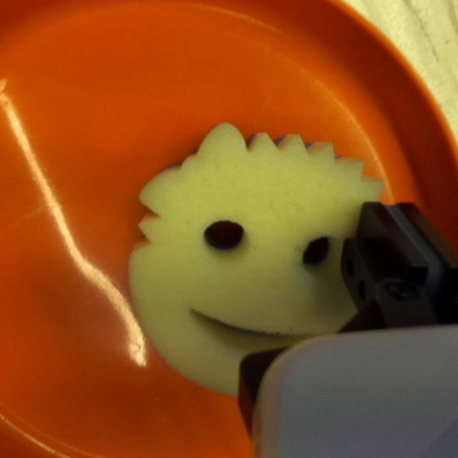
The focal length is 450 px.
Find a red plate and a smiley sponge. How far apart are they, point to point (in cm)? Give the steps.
Red plate: pixel (11, 255), depth: about 20.4 cm
Smiley sponge: pixel (249, 194), depth: about 16.4 cm
Offset across the image: about 10.6 cm
Depth offset = 20.4 - 16.4 = 4.0 cm
Distance = sqrt(offset across the image^2 + depth offset^2) = sqrt(10.6^2 + 4.0^2) = 11.3 cm
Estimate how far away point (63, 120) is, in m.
0.189
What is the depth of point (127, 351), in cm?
21.6
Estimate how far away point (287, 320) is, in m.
0.172
